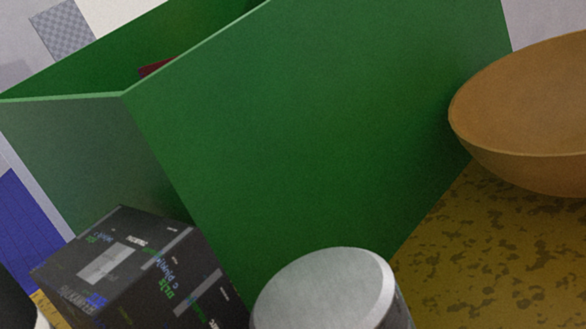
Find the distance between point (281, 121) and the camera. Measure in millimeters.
353mm
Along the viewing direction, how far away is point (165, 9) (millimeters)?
574mm
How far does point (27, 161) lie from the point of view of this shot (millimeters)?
484mm
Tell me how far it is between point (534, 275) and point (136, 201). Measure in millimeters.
264mm
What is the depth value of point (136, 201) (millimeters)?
358mm
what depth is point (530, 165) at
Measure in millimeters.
364mm
